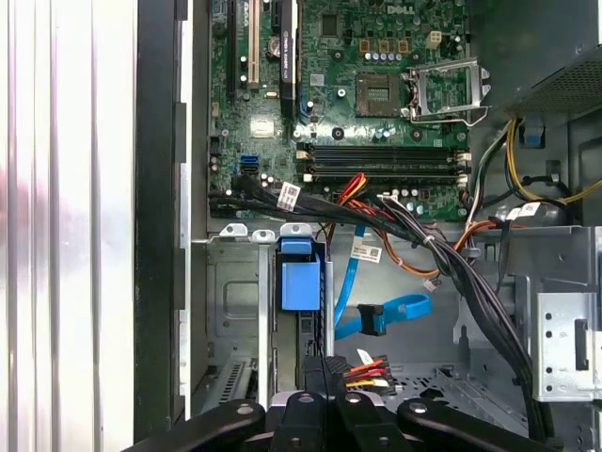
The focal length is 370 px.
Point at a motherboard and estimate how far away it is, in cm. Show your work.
Location: (314, 93)
Edges: (210, 107), (455, 110)
Span in pixels = sqrt((455 - 210)^2 + (110 - 107)^2) = 245 px
Actual span ≈ 22.1 cm
Depth = focal length * actual span / span in pixels = 370 * 22.1 / 245 = 33.4 cm
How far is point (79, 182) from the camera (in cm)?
35.8
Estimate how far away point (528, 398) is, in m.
0.23
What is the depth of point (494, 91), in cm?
32.1
